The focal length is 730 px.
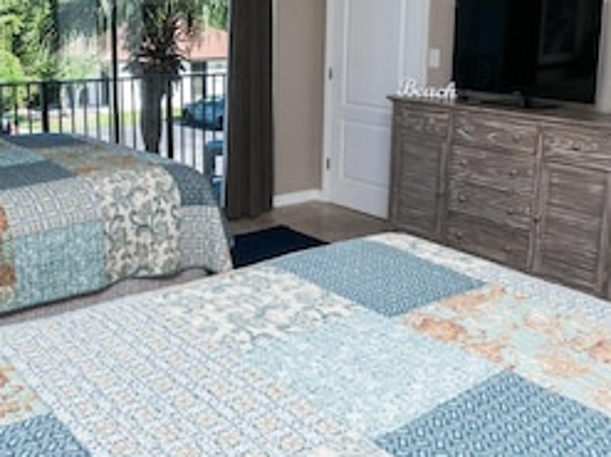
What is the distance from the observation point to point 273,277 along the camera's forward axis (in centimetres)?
220

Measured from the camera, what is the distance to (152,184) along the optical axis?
3.37 meters

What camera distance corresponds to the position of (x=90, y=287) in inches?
125

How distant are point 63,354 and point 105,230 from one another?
1.57m

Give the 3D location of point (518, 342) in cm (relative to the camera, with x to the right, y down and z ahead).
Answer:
(51, 27, 184)

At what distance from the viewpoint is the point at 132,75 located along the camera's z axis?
516 cm

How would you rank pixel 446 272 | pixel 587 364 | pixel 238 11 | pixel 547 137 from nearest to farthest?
pixel 587 364
pixel 446 272
pixel 547 137
pixel 238 11

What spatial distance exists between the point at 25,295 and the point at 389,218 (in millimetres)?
2713

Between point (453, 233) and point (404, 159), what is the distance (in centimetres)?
61

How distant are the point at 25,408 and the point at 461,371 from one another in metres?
0.93

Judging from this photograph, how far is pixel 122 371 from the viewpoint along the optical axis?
1.62 metres

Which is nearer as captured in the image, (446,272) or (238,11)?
(446,272)

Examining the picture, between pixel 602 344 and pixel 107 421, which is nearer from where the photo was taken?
pixel 107 421

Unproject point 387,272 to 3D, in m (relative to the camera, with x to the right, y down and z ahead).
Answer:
(0.24, 0.13, 2.28)

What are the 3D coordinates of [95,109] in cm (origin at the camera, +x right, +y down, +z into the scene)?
(-154, -87, 519)

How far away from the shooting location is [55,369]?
5.31ft

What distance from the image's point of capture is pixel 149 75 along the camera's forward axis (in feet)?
17.2

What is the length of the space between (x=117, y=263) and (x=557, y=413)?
220 centimetres

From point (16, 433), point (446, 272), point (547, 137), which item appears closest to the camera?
point (16, 433)

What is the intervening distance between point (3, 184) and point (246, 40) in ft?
8.59

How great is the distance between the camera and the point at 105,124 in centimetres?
522

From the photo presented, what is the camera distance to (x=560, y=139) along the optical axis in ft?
12.9

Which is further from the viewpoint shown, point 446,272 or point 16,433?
point 446,272
